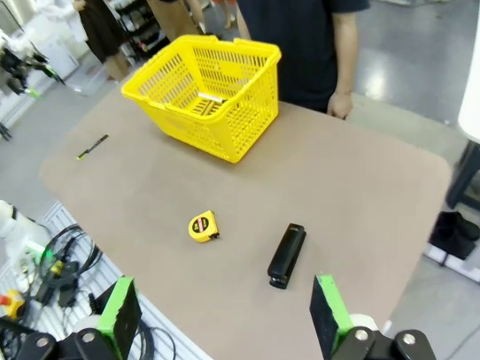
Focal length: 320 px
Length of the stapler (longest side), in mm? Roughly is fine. 121
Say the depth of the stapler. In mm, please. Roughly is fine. 553
